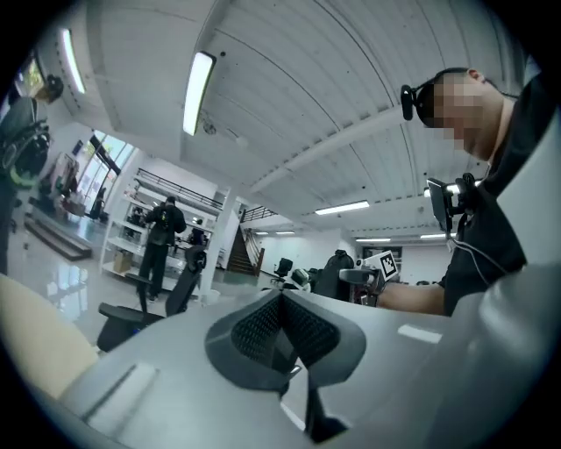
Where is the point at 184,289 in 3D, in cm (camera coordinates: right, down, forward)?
(-56.8, 39.3, 63.0)

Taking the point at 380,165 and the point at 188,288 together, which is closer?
the point at 188,288

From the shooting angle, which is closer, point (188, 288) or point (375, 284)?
point (375, 284)

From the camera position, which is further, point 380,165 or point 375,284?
point 380,165

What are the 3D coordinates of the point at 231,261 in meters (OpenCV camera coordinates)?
(-1.981, 1.559, 5.054)

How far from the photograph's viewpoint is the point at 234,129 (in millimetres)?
1760

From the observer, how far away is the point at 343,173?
2.20 meters

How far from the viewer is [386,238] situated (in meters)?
3.84

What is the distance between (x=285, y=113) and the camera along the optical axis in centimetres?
139.7

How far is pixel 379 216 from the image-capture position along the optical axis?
3.15 meters

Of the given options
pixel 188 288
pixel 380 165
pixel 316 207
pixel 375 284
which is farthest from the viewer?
pixel 316 207

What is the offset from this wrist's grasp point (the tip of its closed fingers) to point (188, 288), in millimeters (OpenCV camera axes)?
(-517, 311, 491)

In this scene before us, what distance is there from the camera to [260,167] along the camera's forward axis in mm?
2631

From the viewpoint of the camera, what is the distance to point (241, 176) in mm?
3097

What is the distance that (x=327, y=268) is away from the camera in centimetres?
29.8

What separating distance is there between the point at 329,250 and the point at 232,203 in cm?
342.9

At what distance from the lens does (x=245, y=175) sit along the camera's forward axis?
3.04 meters

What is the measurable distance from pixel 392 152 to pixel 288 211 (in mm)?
3281

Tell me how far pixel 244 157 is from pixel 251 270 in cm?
459.9

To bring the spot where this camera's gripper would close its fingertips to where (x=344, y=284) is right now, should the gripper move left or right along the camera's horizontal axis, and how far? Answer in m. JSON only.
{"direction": "right", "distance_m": 0.139}

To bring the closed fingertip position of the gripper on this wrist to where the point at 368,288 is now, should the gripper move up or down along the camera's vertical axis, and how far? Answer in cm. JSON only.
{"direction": "down", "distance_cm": 10.4}

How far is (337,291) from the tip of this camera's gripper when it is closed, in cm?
21.8

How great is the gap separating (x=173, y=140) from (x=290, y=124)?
2.41 m

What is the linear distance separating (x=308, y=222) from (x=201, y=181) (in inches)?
266.32

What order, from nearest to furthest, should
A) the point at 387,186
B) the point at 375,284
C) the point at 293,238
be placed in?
the point at 375,284, the point at 387,186, the point at 293,238

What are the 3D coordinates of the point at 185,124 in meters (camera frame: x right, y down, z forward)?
(-1.300, -1.343, 1.316)

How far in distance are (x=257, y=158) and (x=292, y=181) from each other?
912 millimetres
